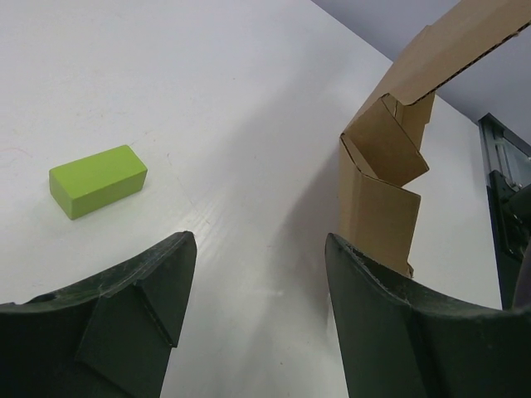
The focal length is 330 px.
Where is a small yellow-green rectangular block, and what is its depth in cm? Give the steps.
Pixel: (87, 184)
Edge pixels: (54, 198), (140, 160)
Span in pixels = √((140 - 54)² + (198 - 160)²) = 94 px
Real span ≈ 5.6 cm
Depth = focal length × real span / span in pixels = 330 × 5.6 / 94 = 19.7 cm
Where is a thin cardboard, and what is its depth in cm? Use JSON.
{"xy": [380, 157], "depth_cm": 17.7}
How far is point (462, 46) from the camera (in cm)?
12.1
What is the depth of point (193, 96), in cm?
31.6
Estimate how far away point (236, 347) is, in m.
0.20
